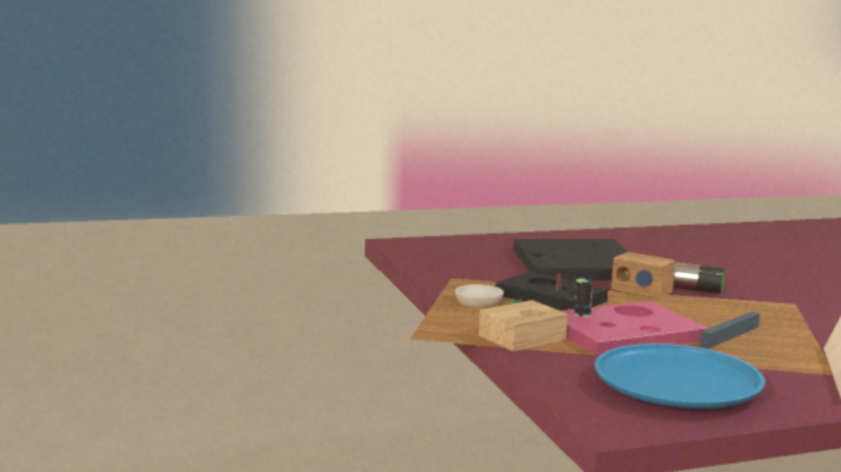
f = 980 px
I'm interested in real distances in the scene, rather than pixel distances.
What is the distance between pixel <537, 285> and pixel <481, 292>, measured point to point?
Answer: 7 centimetres.
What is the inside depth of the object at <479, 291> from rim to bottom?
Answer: 1 centimetre.
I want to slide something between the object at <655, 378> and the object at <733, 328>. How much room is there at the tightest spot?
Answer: 5 centimetres.
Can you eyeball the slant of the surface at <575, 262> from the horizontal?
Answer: 1 degree.
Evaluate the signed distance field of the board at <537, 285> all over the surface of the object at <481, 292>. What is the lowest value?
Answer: 1 centimetre.
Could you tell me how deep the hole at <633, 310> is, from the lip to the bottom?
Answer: 1 centimetre.
